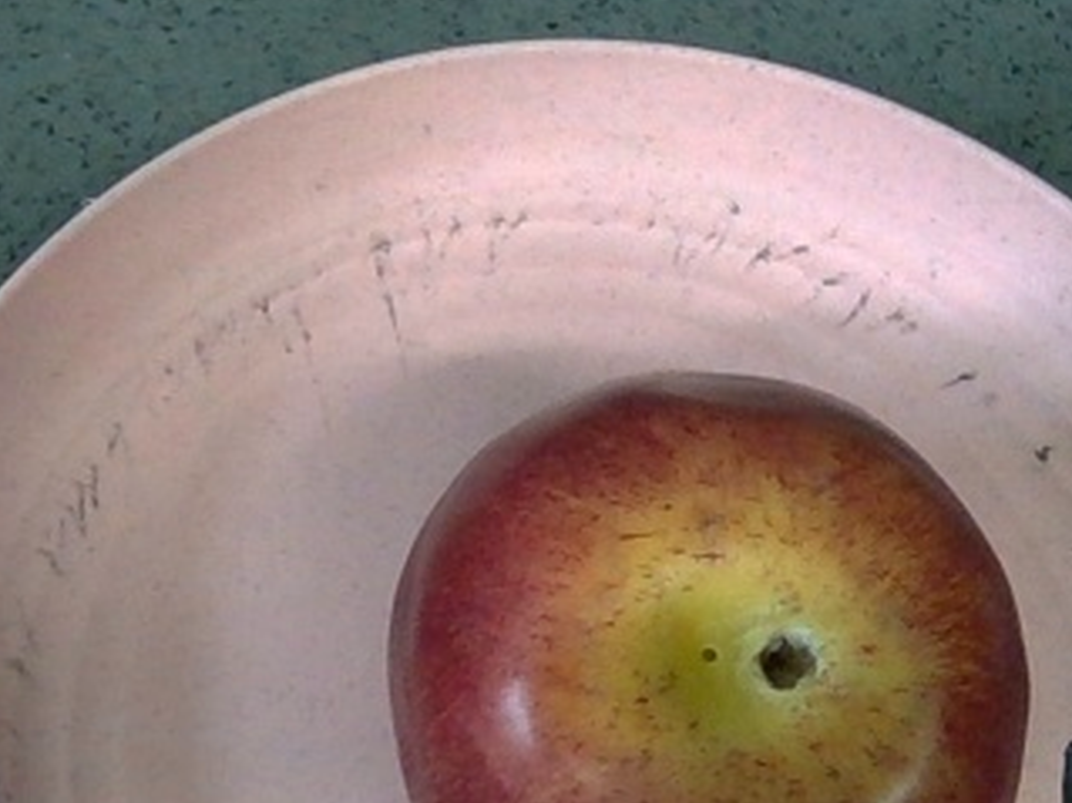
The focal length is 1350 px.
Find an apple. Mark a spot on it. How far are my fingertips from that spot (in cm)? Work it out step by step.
Where the fingertips would meet: at (509, 761), depth ≈ 10.2 cm
Apple: at (710, 663), depth ≈ 14.1 cm
Forward = object depth - fingertip depth = 14.1 - 10.2 = 3.9 cm
Right of the fingertips ≈ 2.5 cm
Down from the fingertips ≈ -0.2 cm
Total distance = √(forward² + right² + down²) = √(3.9² + 2.5² + (-0.2)²) = 4.6 cm
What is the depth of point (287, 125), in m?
0.228
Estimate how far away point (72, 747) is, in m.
0.204
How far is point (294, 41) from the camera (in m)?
0.271
